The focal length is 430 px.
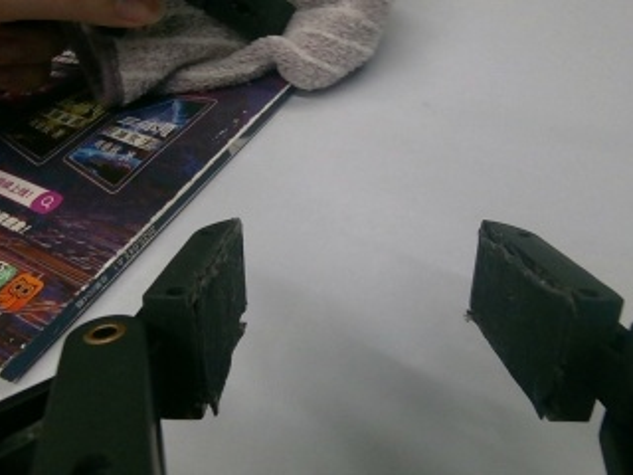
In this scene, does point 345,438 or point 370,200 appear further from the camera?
point 370,200

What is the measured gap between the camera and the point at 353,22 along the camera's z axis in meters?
0.205

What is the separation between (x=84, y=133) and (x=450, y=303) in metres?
0.181

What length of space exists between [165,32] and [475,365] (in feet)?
0.644

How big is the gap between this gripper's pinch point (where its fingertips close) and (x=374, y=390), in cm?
3.7

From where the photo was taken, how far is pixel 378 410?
115 millimetres

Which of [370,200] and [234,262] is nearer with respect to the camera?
[234,262]

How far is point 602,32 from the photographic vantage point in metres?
0.240

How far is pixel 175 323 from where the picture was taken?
70mm

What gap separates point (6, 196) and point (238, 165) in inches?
3.76

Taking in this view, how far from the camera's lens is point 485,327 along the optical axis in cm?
10.7

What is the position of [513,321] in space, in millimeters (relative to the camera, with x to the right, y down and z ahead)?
(39, 17, 85)

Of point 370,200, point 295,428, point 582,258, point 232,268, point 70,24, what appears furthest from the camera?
point 70,24

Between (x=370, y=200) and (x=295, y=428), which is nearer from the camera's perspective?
(x=295, y=428)

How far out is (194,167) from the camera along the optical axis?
0.180 meters

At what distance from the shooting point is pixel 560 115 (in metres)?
0.192

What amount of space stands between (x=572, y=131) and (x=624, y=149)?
0.021 m

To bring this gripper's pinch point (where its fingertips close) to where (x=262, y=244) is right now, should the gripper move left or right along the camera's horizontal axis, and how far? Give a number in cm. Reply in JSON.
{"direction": "left", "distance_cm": 3.0}

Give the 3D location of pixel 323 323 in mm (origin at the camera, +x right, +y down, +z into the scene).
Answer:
(2, 27, 134)

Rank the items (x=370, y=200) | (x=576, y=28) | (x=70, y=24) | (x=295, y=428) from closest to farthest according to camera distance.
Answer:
(x=295, y=428)
(x=370, y=200)
(x=70, y=24)
(x=576, y=28)

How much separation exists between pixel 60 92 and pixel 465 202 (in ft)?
0.710

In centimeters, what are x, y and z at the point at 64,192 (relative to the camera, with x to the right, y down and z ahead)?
(-10.3, -1.8, 17.6)

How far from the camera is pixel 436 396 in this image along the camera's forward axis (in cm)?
11.6

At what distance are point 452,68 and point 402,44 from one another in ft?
0.124

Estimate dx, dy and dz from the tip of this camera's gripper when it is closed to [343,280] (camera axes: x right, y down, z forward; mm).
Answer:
(-2, 8, 32)

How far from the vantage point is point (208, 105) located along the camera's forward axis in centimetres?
20.9

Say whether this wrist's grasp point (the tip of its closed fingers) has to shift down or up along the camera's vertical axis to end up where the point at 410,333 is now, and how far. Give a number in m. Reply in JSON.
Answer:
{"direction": "down", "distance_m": 0.022}
